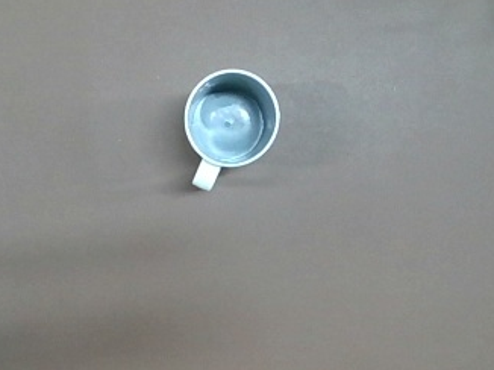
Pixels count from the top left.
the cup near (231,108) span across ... 8.9 centimetres.
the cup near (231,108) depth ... 58.6 centimetres.
